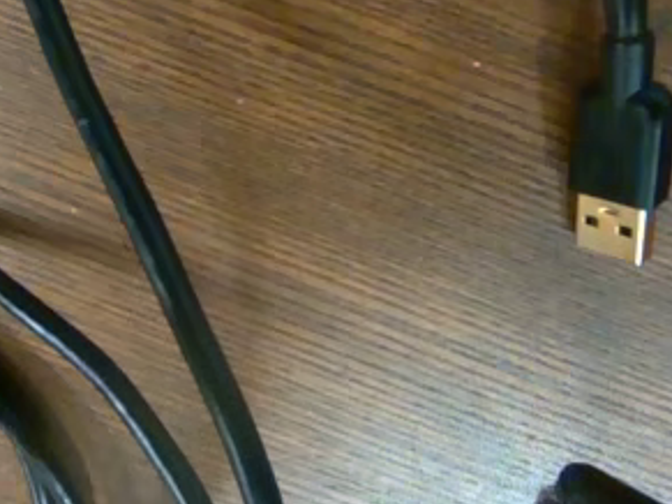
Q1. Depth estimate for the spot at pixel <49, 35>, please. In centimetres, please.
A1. 12.8 cm

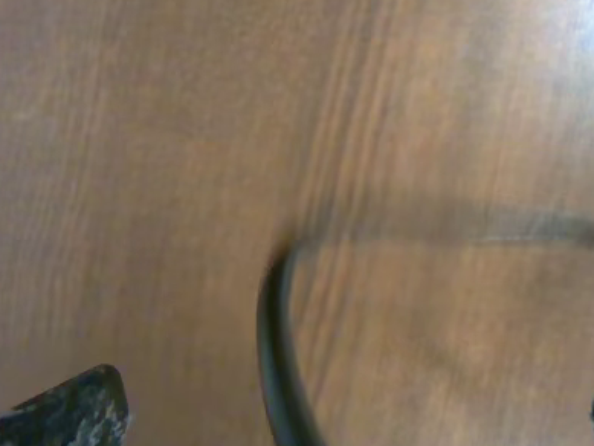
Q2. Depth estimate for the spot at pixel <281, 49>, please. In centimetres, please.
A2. 30.5 cm

